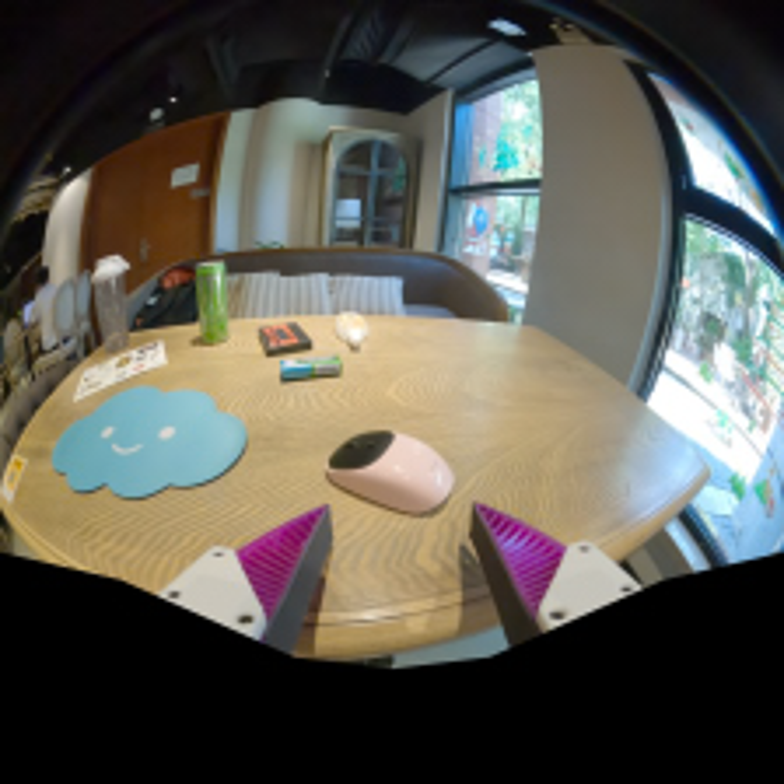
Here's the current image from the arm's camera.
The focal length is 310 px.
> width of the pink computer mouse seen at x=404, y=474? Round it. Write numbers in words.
Six centimetres.
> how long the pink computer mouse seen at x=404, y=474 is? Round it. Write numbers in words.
Ten centimetres.
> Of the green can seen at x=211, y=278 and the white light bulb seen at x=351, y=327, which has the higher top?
The green can.
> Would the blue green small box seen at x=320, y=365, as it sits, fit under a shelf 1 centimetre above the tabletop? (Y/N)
N.
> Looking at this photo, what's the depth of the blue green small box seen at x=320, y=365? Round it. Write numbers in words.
Forty centimetres.
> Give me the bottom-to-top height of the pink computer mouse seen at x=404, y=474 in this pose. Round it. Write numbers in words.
Three centimetres.
